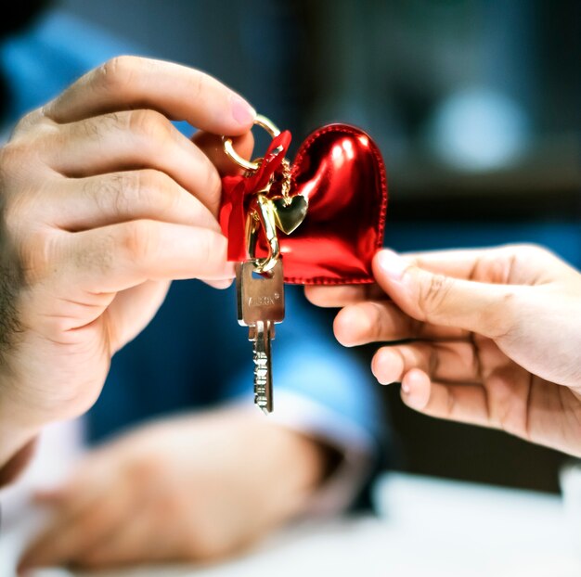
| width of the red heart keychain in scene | 6 cm |
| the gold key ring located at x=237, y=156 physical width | 2 cm |
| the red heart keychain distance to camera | 33 cm |
